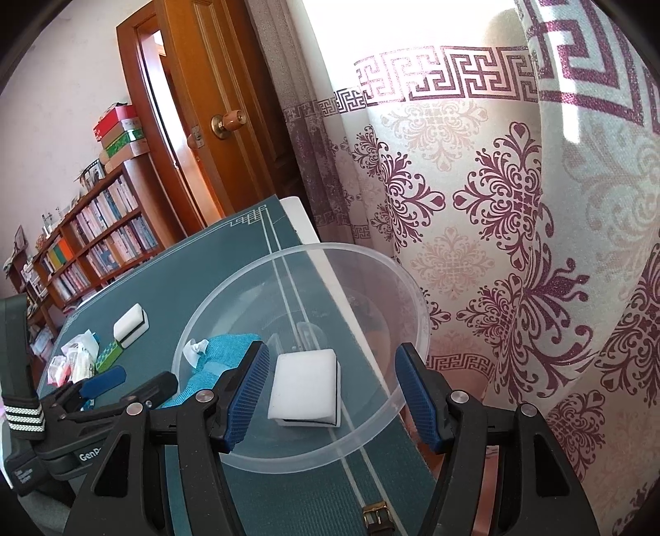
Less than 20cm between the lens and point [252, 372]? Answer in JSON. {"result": true}
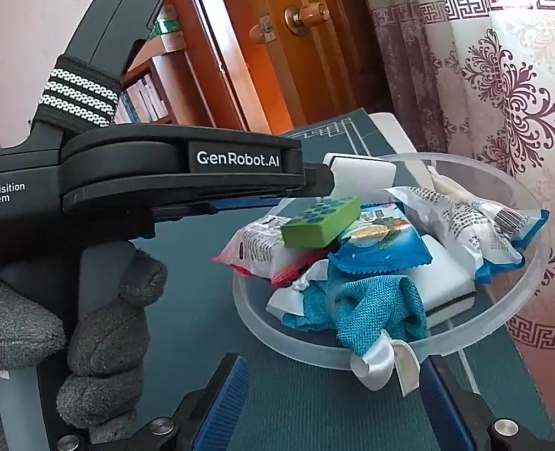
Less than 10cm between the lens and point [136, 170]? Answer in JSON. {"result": true}
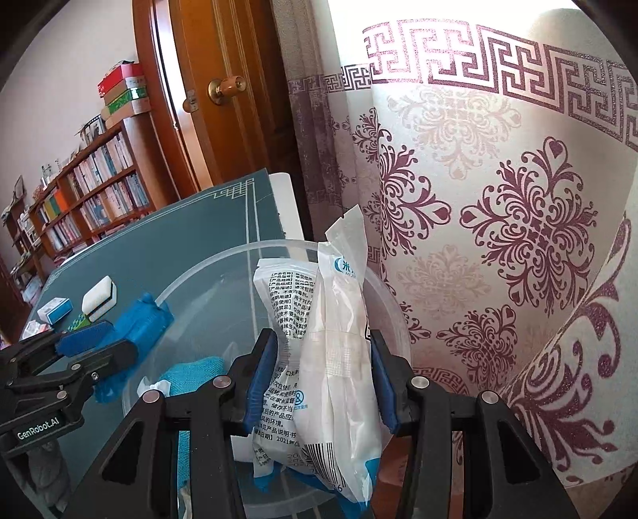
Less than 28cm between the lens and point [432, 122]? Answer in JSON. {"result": true}
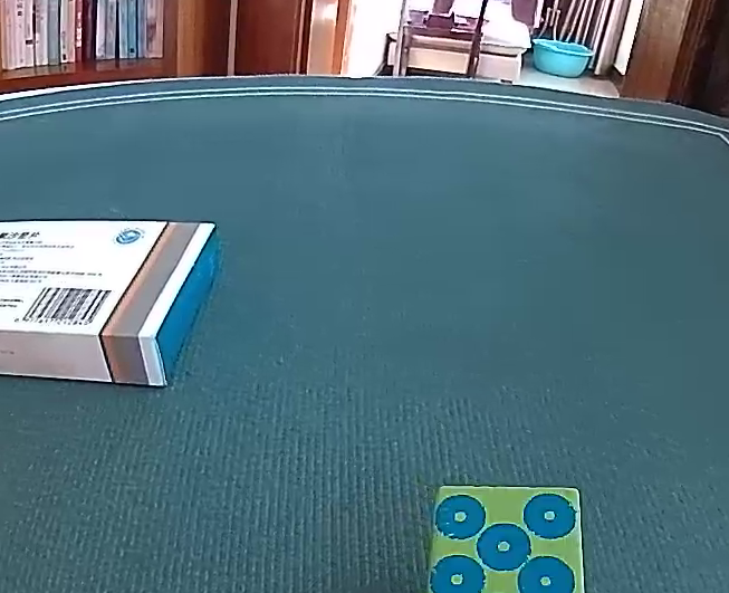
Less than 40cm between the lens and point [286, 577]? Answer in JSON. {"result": true}
